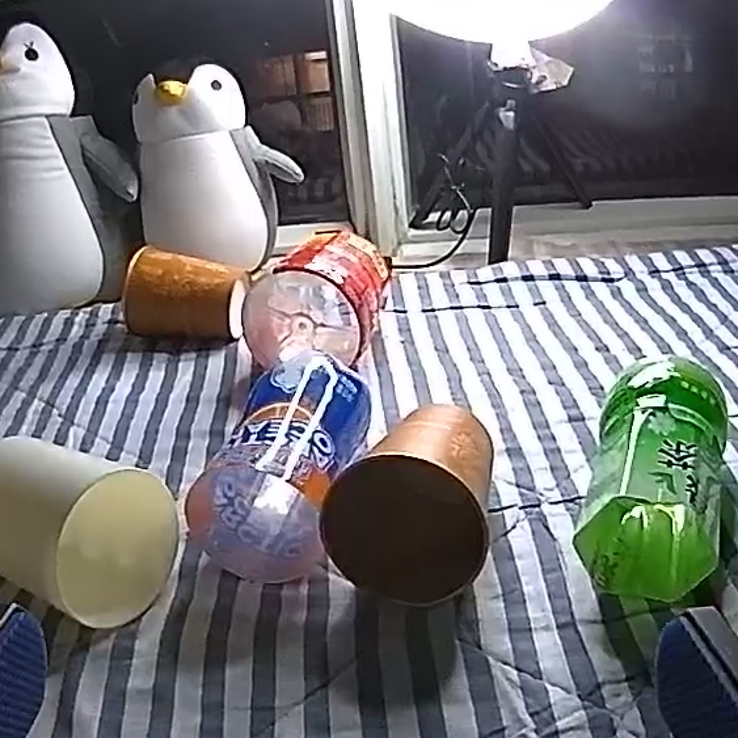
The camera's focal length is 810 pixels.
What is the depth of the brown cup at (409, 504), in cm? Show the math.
Real span ≈ 6.7 cm
Edges: (326, 500), (486, 508)
Span in pixels = √((486 - 326)² + (508 - 500)²) = 160 px
Depth = focal length · real span / span in pixels = 810 · 6.7 / 160 = 33.9 cm
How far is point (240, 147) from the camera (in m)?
0.697
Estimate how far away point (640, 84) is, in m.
0.759
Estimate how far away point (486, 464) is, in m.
0.371
